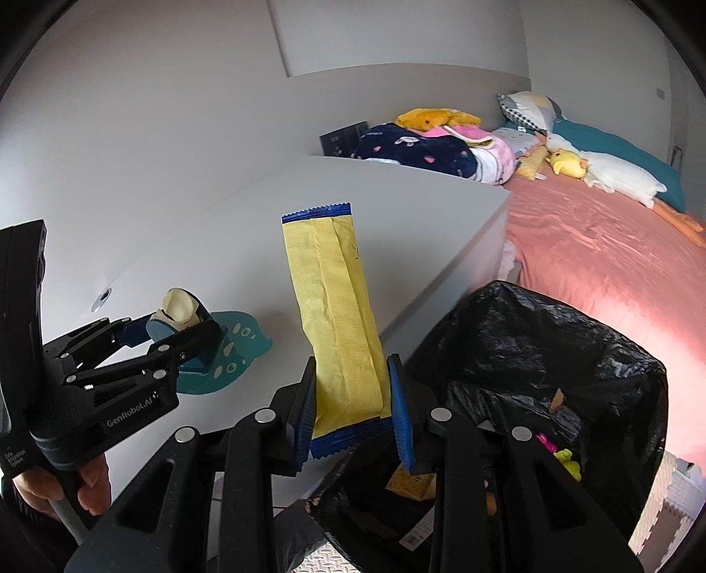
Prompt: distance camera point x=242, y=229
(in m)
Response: Point x=242, y=229 sits about 0.379 m away.

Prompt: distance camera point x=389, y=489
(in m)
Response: Point x=389, y=489 sits about 0.330 m away.

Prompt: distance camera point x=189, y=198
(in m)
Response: Point x=189, y=198 sits about 0.459 m away.

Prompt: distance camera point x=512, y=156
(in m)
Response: Point x=512, y=156 sits about 0.781 m away.

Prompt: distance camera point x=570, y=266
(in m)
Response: Point x=570, y=266 sits about 0.568 m away.

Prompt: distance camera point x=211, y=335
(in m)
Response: Point x=211, y=335 sits about 0.155 m away.

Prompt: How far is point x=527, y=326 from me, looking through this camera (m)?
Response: About 0.313 m from the camera.

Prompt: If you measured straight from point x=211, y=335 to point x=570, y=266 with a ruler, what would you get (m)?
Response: About 0.808 m.

